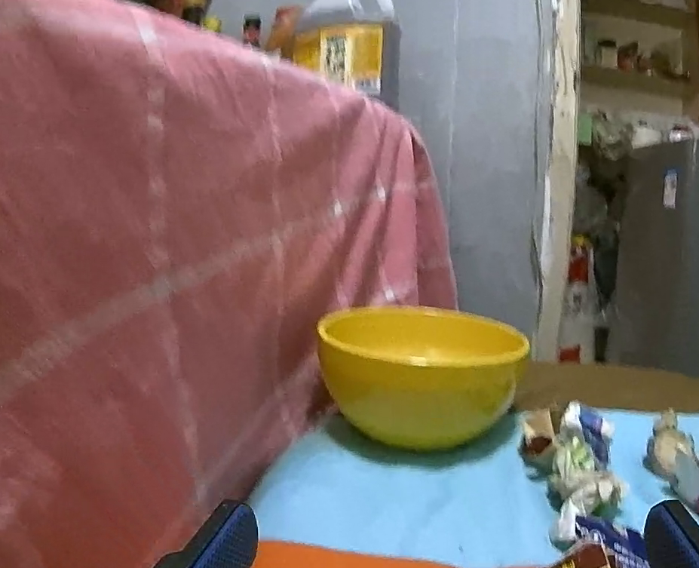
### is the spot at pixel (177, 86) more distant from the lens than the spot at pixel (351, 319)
no

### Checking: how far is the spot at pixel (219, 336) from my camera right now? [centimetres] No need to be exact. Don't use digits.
twenty-two centimetres

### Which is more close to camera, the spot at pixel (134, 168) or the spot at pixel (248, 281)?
the spot at pixel (134, 168)

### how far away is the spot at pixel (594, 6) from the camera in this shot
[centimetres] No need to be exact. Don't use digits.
one hundred sixty centimetres

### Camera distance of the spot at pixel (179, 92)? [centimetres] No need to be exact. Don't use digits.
seventeen centimetres

